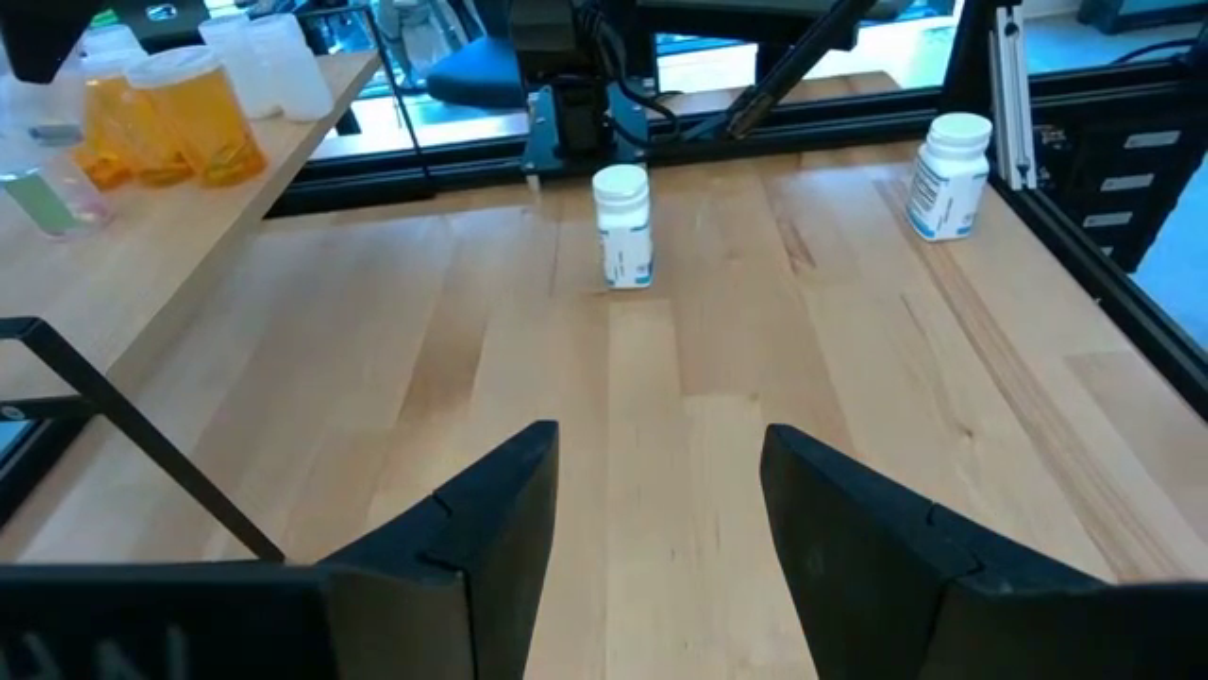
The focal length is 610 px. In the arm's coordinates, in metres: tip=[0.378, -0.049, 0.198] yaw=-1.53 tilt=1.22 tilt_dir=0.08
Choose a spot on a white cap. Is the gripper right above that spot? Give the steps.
White cap: pixel (178, 65)
Where the gripper would land: below the picture
Offset right in the picture ≈ -0.241 m
Offset up in the picture ≈ 0.269 m
Picture right, in the arm's axes = (cos(yaw), sin(yaw)) = (cos(-1.53), sin(-1.53)) = (0.041, -0.999)
Picture up, in the arm's axes = (-sin(yaw), cos(yaw)) = (0.999, 0.041)
Move = offset right · picture right + offset up · picture up = -0.241 · (0.041, -0.999) + 0.269 · (0.999, 0.041) = (0.259, 0.252) m
New position = tip + move = (0.378, -0.049) + (0.259, 0.252) = (0.637, 0.203) m
Length of the move = √(0.259² + 0.252²) = 0.361 m
Lined up (within 0.02 m)? 0.361 ≥ 0.02, so no
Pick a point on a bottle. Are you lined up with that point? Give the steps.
Bottle: pixel (950, 167)
Where the gripper would land: below the picture
Offset right in the picture ≈ 0.220 m
Offset up in the picture ≈ 0.345 m
Picture right, in the arm's axes = (cos(yaw), sin(yaw)) = (cos(-1.53), sin(-1.53)) = (0.041, -0.999)
Picture up, in the arm's axes = (-sin(yaw), cos(yaw)) = (0.999, 0.041)
Move = offset right · picture right + offset up · picture up = 0.220 · (0.041, -0.999) + 0.345 · (0.999, 0.041) = (0.354, -0.206) m
New position = tip + move = (0.378, -0.049) + (0.354, -0.206) = (0.732, -0.255) m
Length of the move = √(0.354² + (-0.206)²) = 0.410 m
Lined up (within 0.02 m)? 0.410 ≥ 0.02, so no
